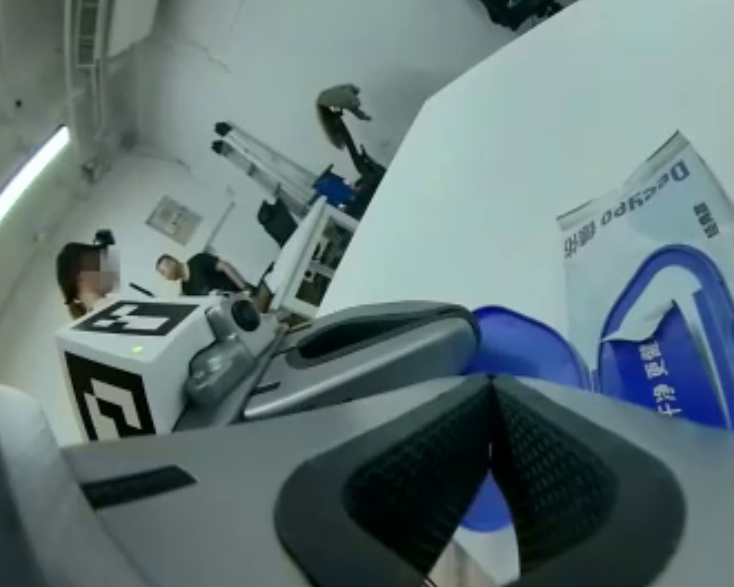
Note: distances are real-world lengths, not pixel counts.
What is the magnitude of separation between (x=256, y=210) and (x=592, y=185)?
4.533m

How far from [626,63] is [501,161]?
0.556ft

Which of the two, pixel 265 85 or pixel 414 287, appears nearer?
pixel 414 287

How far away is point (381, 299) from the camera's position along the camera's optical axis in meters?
0.480

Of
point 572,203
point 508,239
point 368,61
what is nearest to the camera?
point 572,203

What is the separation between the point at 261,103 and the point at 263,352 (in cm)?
343.9

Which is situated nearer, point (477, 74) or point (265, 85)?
point (477, 74)

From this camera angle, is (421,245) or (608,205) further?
(421,245)

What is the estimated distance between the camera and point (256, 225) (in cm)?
418.4

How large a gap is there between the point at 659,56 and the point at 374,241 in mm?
508

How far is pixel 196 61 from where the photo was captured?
2.749m

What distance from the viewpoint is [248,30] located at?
7.732 feet

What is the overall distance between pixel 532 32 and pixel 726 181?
0.450 meters

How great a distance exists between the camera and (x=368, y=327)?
189mm

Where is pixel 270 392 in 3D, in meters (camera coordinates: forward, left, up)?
(0.154, 0.042, -0.042)

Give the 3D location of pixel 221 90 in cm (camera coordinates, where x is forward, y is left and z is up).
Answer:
(295.9, 152.9, 181.6)

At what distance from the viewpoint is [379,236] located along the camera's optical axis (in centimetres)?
59.5

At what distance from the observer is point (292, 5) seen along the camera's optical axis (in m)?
2.084

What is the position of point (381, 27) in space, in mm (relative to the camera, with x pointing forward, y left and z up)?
(2053, 35, 1925)

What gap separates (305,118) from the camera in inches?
117.83

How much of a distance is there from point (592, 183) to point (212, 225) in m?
4.385

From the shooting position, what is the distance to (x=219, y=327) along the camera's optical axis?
7.25 inches

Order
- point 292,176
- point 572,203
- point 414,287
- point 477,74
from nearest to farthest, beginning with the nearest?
point 572,203 → point 414,287 → point 477,74 → point 292,176
